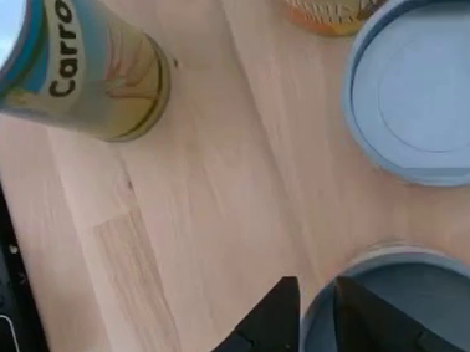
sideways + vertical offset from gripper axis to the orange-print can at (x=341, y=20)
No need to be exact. 0.01 metres right / 0.07 metres up
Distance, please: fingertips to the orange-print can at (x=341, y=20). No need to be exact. 0.10 metres
